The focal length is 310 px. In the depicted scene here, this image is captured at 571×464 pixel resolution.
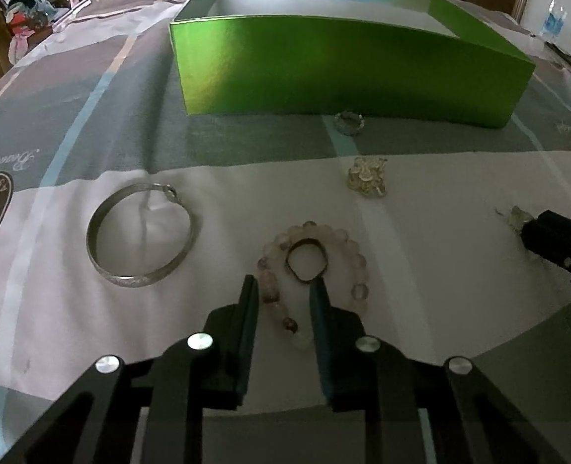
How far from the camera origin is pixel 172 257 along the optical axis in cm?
13.9

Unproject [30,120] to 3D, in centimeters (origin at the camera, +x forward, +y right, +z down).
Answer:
(20.2, -24.8, -10.2)

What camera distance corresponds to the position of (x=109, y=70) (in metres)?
0.24

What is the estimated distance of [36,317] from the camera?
0.371 ft

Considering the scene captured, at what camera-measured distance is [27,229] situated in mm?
140

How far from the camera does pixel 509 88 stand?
0.18 m

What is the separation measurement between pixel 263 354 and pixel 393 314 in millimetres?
60

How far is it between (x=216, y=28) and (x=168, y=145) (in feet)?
0.27

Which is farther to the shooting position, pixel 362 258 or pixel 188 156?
pixel 188 156

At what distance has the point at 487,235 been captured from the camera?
0.506 feet

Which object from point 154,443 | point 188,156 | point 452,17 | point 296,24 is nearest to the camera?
point 154,443

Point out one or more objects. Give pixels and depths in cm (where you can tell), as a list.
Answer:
- pink bead bracelet (312, 271)
- green box (347, 72): 17.5 cm
- table (456, 271): 14.1 cm

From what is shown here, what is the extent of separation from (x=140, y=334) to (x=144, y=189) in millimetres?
83

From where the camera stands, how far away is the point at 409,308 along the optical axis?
130mm

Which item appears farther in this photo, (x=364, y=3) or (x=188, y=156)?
(x=364, y=3)

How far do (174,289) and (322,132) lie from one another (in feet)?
0.44

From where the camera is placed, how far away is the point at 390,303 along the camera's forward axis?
132 millimetres

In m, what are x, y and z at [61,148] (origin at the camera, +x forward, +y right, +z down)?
(0.180, -0.170, -0.060)
